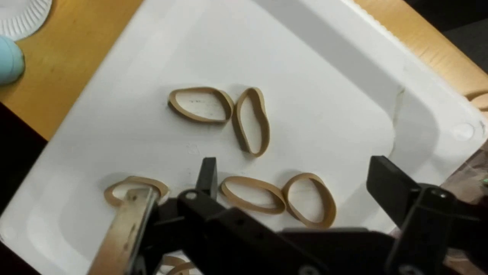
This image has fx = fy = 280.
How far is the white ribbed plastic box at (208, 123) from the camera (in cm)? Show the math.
True size ≈ 32.7 cm
Endpoints: (47, 146), (453, 89)
Apparent size = sqrt((453 - 47)^2 + (146 - 89)^2) = 410 px
Distance = focal length * true size / apparent size = 280 * 32.7 / 410 = 22.3 cm
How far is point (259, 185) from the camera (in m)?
0.231
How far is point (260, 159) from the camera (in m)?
0.231
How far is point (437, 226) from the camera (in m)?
0.085
